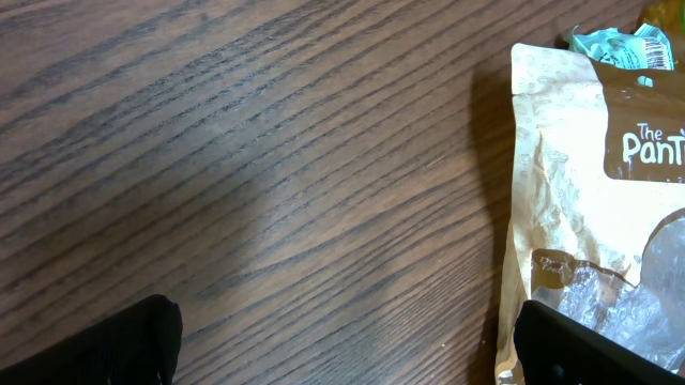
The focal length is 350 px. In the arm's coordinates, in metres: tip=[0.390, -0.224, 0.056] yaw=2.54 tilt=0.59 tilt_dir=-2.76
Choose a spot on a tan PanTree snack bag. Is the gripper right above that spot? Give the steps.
Tan PanTree snack bag: at (597, 187)
Going straight down, the gripper lands at: (291, 271)
Gap right in the image ≈ 0.133 m
Gap up in the image ≈ 0.039 m
Image right, in the arm's axes = (cos(yaw), sin(yaw)) = (cos(2.54), sin(2.54)) = (-0.824, 0.566)
Image up, in the arm's axes = (-sin(yaw), cos(yaw)) = (-0.566, -0.824)
Move = gap right × image right + gap up × image up = 0.133 × (-0.824, 0.566) + 0.039 × (-0.566, -0.824) = (-0.132, 0.043) m
Goal = tip + move = (0.390, -0.224) + (-0.132, 0.043) = (0.258, -0.181) m
Distance to move = √((-0.132)² + 0.043²) = 0.139 m
Lined up (within 0.02 m)? 0.139 ≥ 0.02, so no
